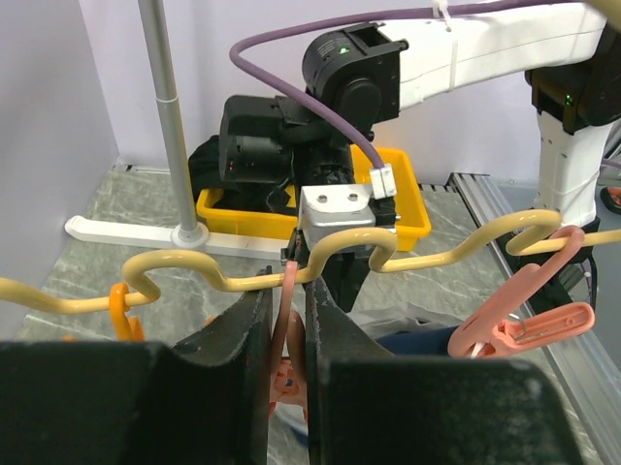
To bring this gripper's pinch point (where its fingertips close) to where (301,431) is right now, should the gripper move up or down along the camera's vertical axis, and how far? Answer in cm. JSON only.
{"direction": "down", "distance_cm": 20.4}

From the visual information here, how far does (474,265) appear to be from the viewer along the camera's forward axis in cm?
64.9

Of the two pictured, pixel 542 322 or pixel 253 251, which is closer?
pixel 542 322

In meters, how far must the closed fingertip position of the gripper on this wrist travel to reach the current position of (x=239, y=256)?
0.46

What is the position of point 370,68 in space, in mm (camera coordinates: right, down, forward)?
(44, -120, 271)

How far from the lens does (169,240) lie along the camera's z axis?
1.913ft

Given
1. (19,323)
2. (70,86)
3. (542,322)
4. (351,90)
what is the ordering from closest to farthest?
(542,322) → (351,90) → (19,323) → (70,86)

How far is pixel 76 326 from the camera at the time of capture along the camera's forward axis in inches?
18.96

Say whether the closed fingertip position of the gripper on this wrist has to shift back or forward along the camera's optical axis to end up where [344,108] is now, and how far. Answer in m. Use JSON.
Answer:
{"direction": "forward", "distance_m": 0.125}

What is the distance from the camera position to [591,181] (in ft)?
1.46

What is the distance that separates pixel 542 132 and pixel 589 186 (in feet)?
0.33

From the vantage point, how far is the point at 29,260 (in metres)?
0.49

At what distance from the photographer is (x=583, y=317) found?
143mm

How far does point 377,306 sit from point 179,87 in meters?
0.52

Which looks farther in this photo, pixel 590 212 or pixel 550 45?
pixel 590 212

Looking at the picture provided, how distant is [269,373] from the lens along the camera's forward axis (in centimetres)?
10.9

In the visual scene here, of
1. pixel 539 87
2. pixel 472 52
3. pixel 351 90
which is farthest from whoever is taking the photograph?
pixel 539 87

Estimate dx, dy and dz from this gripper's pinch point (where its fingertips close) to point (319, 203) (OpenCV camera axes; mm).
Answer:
(12, -37, 89)

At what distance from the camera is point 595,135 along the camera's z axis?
385mm

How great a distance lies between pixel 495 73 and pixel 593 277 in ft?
1.48

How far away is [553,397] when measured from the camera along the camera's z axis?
31mm

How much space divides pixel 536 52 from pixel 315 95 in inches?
7.34

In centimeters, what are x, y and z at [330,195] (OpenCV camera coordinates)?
(1.4, -2.6, 24.5)

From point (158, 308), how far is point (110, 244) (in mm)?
152

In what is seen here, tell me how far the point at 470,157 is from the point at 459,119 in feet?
0.34

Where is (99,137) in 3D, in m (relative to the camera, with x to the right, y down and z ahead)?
(-0.379, -0.177, 0.681)

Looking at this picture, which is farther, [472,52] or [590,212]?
[590,212]
